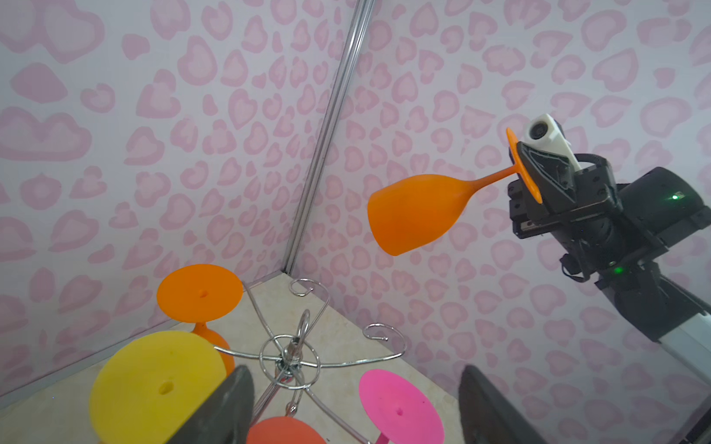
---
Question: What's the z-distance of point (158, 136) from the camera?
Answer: 19.2 inches

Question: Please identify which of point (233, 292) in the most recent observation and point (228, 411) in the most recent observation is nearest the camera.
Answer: point (228, 411) in the most recent observation

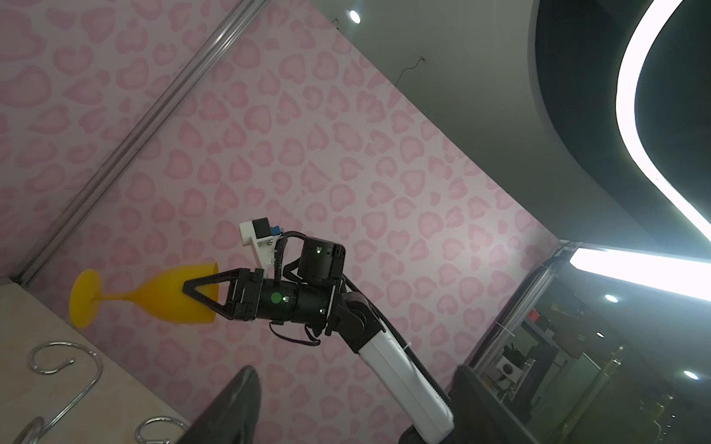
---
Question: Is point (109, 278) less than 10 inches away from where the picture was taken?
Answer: no

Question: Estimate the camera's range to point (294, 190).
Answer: 30.2 inches

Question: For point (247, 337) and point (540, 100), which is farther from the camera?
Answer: point (540, 100)

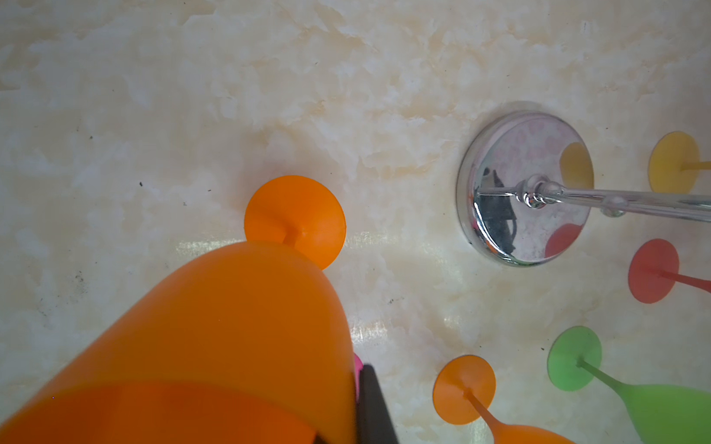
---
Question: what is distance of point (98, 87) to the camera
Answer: 8.6 inches

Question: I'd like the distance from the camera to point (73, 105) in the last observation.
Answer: 8.6 inches

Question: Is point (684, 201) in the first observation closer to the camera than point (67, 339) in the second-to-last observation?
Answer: yes

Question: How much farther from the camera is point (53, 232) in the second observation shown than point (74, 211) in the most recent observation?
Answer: 17.7 inches

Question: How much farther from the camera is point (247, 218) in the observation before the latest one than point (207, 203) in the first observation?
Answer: 5.0 inches

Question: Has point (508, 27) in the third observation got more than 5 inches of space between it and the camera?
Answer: yes

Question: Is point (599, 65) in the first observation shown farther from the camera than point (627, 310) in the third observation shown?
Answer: yes

